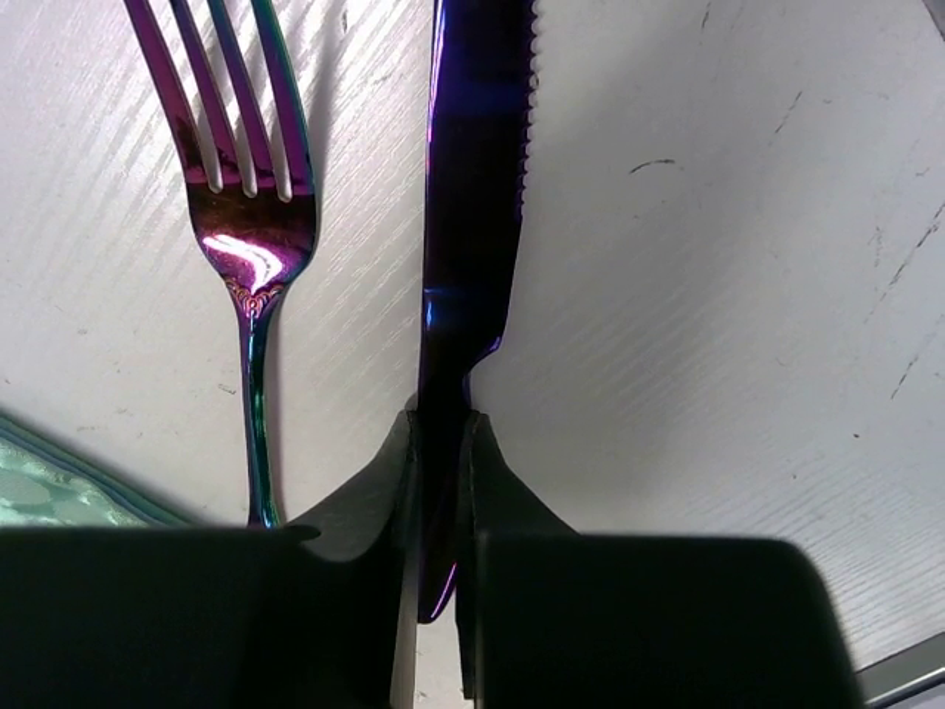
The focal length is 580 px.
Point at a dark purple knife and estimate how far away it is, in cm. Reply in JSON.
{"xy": [480, 77], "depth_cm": 10.7}
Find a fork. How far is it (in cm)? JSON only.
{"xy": [254, 237], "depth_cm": 12.1}
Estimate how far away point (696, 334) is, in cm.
13.8
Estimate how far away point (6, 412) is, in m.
0.146
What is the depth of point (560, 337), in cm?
13.8
